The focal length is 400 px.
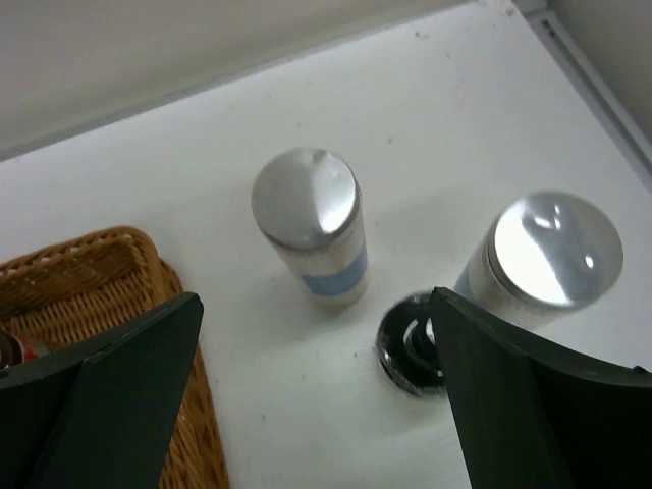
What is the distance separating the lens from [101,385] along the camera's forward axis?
3.33 inches

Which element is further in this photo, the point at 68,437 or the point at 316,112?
the point at 316,112

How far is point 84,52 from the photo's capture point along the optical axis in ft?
1.298

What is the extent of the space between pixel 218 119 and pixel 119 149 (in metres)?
0.114

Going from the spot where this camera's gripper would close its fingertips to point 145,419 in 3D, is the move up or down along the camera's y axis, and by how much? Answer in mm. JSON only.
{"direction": "down", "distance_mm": 26}

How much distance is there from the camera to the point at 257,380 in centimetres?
32.8

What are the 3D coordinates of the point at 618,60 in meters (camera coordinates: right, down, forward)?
(0.293, -0.188, 0.398)

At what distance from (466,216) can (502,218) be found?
166 mm

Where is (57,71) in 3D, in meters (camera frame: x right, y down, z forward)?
(-0.278, -0.181, 0.407)

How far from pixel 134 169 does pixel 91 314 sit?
157mm

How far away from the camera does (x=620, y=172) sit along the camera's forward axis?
13.81 inches

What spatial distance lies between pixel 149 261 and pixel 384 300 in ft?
0.628

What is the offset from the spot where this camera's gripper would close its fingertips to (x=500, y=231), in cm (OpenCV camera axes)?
(8.9, -2.7, 4.5)

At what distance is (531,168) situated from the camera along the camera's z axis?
1.197 feet

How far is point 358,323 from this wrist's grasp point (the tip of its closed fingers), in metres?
0.193

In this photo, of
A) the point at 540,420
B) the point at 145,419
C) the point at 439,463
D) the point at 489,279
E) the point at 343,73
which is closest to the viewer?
the point at 540,420

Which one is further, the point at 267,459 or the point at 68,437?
the point at 267,459

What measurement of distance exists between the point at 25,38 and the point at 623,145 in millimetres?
568

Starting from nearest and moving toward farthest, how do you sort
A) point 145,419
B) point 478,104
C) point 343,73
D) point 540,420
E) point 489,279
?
point 540,420
point 145,419
point 489,279
point 478,104
point 343,73

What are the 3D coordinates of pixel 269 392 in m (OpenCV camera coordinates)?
(-0.047, 0.117, 0.324)

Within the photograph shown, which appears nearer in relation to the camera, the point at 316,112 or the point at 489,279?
the point at 489,279

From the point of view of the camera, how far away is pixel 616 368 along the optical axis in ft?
0.247

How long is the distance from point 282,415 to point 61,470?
26.1 cm

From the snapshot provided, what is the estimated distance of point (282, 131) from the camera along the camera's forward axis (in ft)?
1.365

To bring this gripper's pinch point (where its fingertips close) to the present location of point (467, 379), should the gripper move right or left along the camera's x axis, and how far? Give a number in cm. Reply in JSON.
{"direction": "right", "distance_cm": 4.3}

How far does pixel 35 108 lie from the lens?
43.9 centimetres

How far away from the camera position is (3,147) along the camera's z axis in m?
0.463
